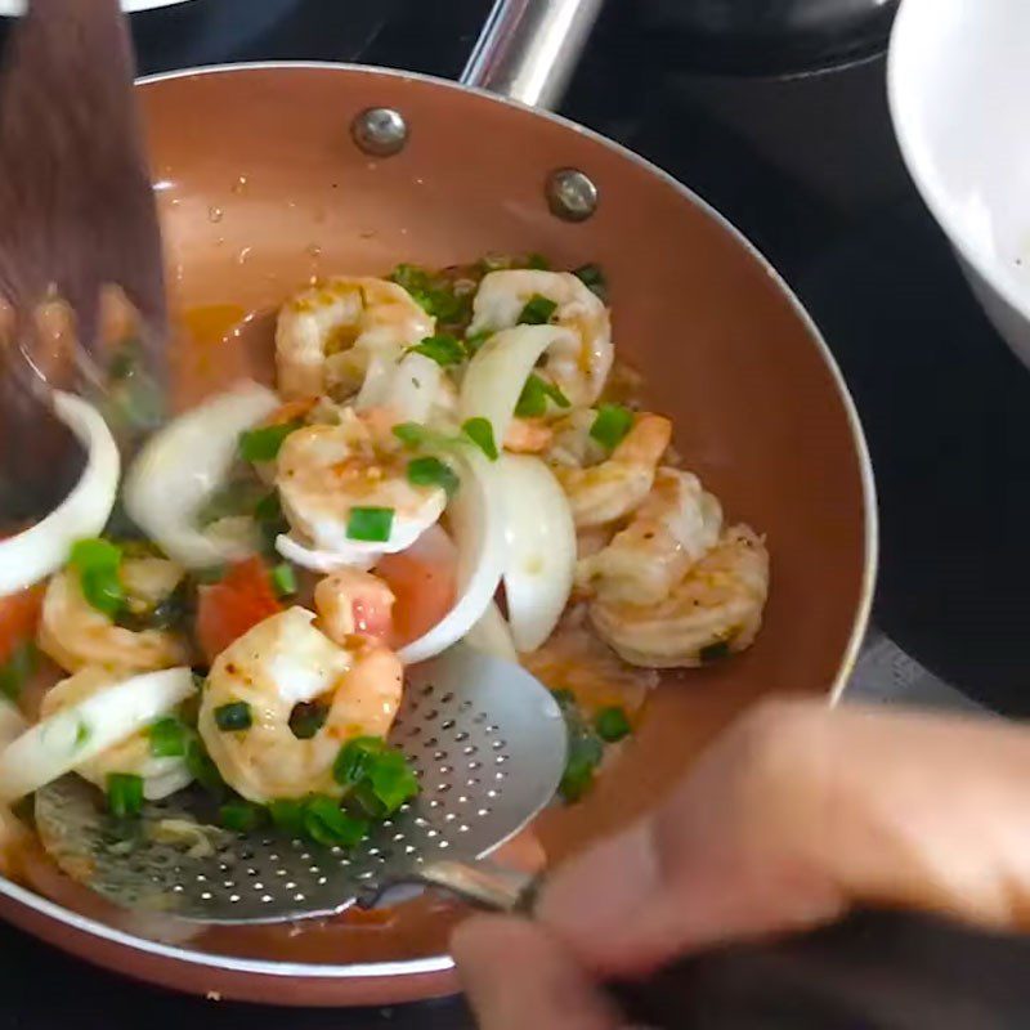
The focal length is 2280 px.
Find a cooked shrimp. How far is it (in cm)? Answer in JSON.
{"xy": [287, 685], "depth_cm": 47.9}
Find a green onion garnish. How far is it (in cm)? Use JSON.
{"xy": [375, 774], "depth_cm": 47.4}
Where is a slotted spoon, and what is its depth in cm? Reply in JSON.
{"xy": [422, 843], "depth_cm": 47.5}
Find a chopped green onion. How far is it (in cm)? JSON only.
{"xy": [99, 574], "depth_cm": 50.4}
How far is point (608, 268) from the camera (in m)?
0.586
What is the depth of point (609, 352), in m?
0.569
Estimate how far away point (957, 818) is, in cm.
29.3
